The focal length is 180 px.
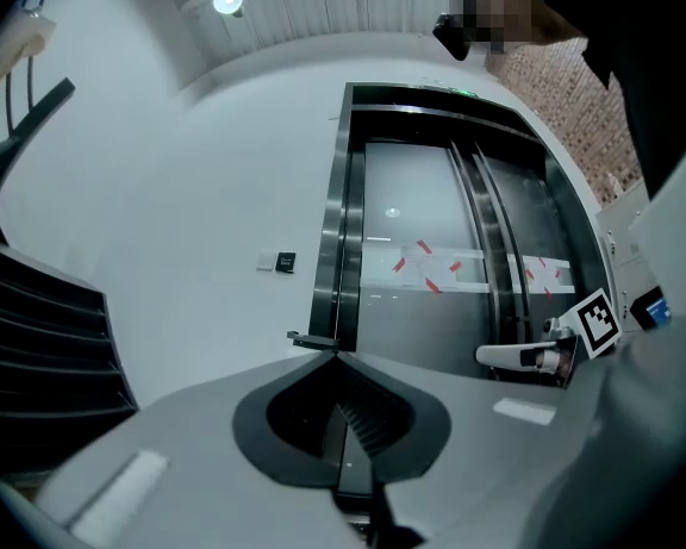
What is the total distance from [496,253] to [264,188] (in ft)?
4.59

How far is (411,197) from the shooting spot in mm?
1036

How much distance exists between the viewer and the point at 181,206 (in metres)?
0.95

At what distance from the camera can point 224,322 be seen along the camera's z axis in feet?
2.36

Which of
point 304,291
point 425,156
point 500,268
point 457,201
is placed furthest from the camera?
point 425,156

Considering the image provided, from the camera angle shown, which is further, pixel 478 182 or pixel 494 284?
pixel 478 182

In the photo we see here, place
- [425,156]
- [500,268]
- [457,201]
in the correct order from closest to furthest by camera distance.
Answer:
[500,268] < [457,201] < [425,156]

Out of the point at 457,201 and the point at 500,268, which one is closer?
the point at 500,268

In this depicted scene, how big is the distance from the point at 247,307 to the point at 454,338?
0.98 metres

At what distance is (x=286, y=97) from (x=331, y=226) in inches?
69.43

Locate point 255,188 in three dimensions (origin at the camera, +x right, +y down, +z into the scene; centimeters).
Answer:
(-51.3, -50.2, 91.6)

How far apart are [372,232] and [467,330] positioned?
720mm

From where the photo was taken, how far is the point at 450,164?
1.10m

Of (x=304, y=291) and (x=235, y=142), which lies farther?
(x=235, y=142)

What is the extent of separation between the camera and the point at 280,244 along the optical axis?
2.626ft

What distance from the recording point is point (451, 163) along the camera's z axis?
110.0 centimetres

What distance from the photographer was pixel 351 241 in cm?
96.8

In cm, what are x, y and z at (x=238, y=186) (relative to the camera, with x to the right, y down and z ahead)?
(-64.8, -54.5, 93.8)

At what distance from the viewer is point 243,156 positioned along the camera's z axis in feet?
3.37

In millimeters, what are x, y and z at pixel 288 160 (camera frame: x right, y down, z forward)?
(-335, -715, 965)

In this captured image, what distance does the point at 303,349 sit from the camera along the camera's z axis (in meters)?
0.60

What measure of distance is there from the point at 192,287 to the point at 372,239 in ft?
3.33

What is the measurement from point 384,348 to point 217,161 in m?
1.71
